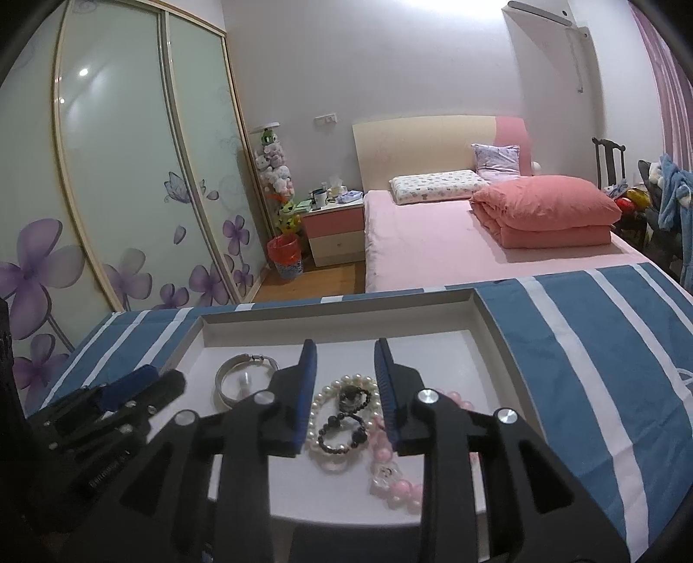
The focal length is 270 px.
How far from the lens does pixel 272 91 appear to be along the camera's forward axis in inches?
66.75

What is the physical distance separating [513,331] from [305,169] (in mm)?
2103

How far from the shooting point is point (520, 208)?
858 millimetres

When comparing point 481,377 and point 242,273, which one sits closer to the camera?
point 481,377

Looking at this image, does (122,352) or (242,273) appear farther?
(242,273)

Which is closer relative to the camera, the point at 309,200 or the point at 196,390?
the point at 196,390

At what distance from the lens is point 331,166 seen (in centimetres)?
200.5

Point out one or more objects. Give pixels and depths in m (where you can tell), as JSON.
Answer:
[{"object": "shallow white cardboard tray", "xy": [337, 308], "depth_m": 0.279}, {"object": "white pearl bracelet", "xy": [335, 411]}]

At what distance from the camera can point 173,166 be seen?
112.8cm

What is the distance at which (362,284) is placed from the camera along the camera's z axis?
1.774 meters

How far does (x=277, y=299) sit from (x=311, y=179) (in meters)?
1.014

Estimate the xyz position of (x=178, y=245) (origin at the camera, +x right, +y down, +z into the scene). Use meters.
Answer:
(-0.879, -0.194, 1.197)

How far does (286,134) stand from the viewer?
1.886m

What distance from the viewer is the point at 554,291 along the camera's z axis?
261mm

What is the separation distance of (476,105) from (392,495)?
2.395 m

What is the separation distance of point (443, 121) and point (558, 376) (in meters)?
2.093

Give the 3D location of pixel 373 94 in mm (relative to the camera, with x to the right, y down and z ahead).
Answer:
(213, -1459, 1681)

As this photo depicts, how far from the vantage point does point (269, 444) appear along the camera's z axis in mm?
65
